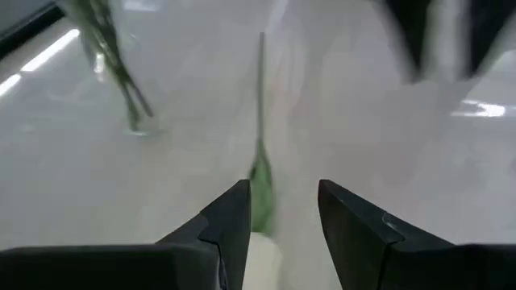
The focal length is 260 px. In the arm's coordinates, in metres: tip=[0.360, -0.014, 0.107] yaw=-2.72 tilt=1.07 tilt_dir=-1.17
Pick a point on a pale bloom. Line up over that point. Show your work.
Pale bloom: at (262, 258)
Where the gripper would land: (271, 264)
Offset right in the picture ≈ -0.007 m
Offset up in the picture ≈ 0.004 m
Picture right, in the arm's axes = (cos(yaw), sin(yaw)) = (cos(-2.72), sin(-2.72)) = (-0.912, -0.409)
Picture up, in the arm's axes = (-sin(yaw), cos(yaw)) = (0.409, -0.912)
Move = offset right · picture right + offset up · picture up = -0.007 · (-0.912, -0.409) + 0.004 · (0.409, -0.912) = (0.008, -0.001) m
New position = tip + move = (0.360, -0.014) + (0.008, -0.001) = (0.368, -0.015) m
Length of the move = √(0.008² + (-0.001)²) = 0.008 m
Lined up before moving (within 0.02 m)? 0.008 < 0.02, so yes
